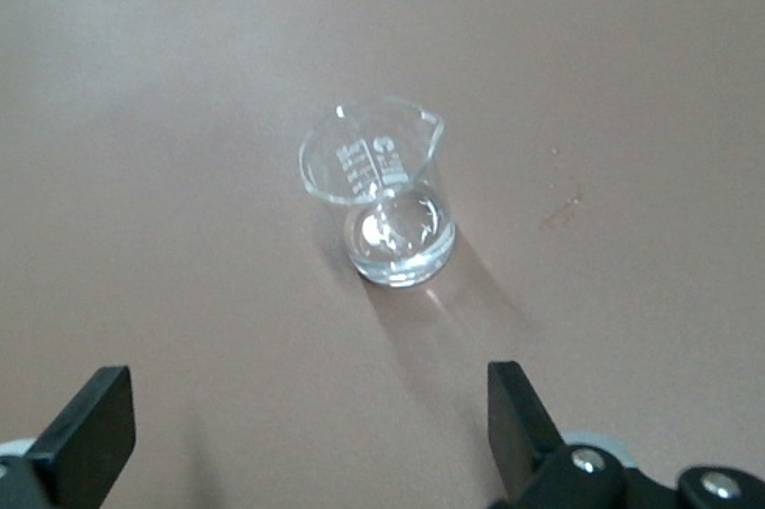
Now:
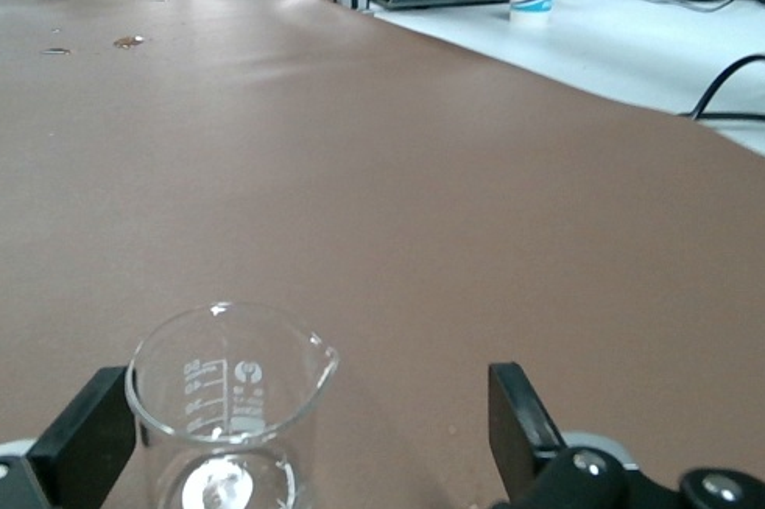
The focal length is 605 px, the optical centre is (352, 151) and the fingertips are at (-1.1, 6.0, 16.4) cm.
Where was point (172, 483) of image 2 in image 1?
[353, 225]
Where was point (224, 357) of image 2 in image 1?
[362, 139]
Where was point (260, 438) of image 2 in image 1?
[406, 186]
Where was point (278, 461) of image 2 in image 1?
[420, 200]
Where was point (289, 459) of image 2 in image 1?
[428, 196]
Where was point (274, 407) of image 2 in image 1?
[409, 163]
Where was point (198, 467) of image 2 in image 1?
[368, 213]
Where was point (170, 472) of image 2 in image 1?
[350, 220]
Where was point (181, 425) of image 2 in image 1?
[348, 190]
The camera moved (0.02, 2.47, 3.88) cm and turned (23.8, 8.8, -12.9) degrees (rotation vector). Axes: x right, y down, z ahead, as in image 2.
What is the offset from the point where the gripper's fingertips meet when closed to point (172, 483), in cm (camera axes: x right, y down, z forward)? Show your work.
In image 1: (353, 225)
Lens distortion: small, but there's too little parallax to triangulate reliably
Depth ≈ 16.8 cm
Right of the camera = (x - centre x) × depth / focal length = (172 - 352) × 16.8 / 605 = -5.0 cm
Down from the camera = (y - centre y) × depth / focal length = (483 - 151) × 16.8 / 605 = 9.2 cm
Offset = (right, down, depth) - fingertips = (-5.0, 9.2, 16.8) - (-1.1, 6.0, 16.4) = (-3.9, 3.2, 0.4) cm
Between the fingers? no
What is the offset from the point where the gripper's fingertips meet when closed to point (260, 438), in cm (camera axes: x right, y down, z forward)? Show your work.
In image 1: (406, 186)
Lens distortion: small, but there's too little parallax to triangulate reliably
Depth ≈ 16.6 cm
Right of the camera = (x - centre x) × depth / focal length = (260 - 352) × 16.6 / 605 = -2.5 cm
Down from the camera = (y - centre y) × depth / focal length = (438 - 151) × 16.6 / 605 = 7.9 cm
Offset = (right, down, depth) - fingertips = (-2.5, 7.9, 16.6) - (-1.1, 6.0, 16.4) = (-1.4, 1.9, 0.2) cm
Between the fingers? no
